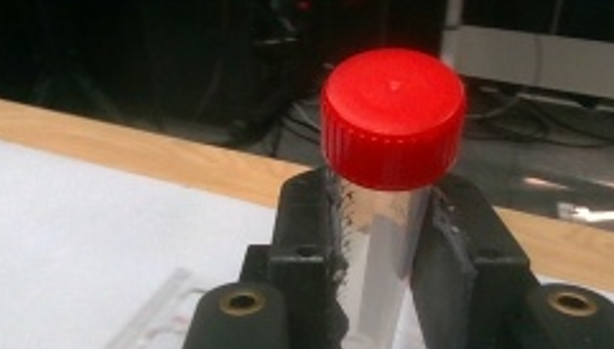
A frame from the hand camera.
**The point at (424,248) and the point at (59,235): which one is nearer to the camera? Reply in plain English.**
Looks like the point at (424,248).

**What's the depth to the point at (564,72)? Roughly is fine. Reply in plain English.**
That's 60 in.

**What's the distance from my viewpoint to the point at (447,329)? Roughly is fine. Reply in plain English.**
I'd estimate 3 in.

